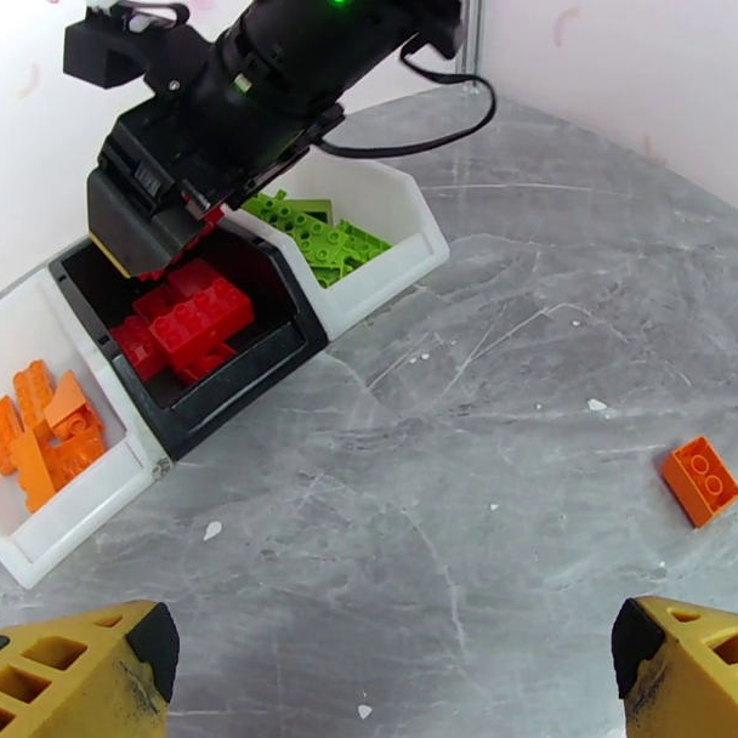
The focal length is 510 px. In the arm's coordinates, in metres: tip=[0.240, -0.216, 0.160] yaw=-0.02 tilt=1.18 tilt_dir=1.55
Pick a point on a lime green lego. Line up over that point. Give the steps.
Lime green lego: pixel (340, 249)
Spot straight below the gripper: (399, 694)
Gap right in the image ~ -0.044 m
Gap up in the image ~ 0.290 m
Image right, in the arm's axes = (cos(yaw), sin(yaw)) = (cos(-0.02), sin(-0.02)) = (1.000, -0.020)
Image up, in the arm's axes = (-sin(yaw), cos(yaw)) = (0.020, 1.000)
Move = gap right * image right + gap up * image up = -0.044 * (1.000, -0.020) + 0.290 * (0.020, 1.000) = (-0.038, 0.291) m
Target = tip + move = (0.240, -0.216) + (-0.038, 0.291) = (0.202, 0.075) m
Length of the move = sqrt((-0.038)**2 + 0.291**2) = 0.293 m
Already lined up (within 0.02 m)? 0.293 >= 0.02, so no
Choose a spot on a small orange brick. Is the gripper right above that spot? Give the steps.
Small orange brick: pixel (697, 475)
Spot straight below the gripper: (399, 694)
Gap right in the image ~ 0.177 m
Gap up in the image ~ 0.105 m
Image right, in the arm's axes = (cos(yaw), sin(yaw)) = (cos(-0.02), sin(-0.02)) = (1.000, -0.020)
Image up, in the arm's axes = (-sin(yaw), cos(yaw)) = (0.020, 1.000)
Move = gap right * image right + gap up * image up = 0.177 * (1.000, -0.020) + 0.105 * (0.020, 1.000) = (0.179, 0.101) m
Target = tip + move = (0.240, -0.216) + (0.179, 0.101) = (0.419, -0.115) m
Length of the move = sqrt(0.179**2 + 0.101**2) = 0.206 m
Lined up (within 0.02 m)? 0.206 >= 0.02, so no
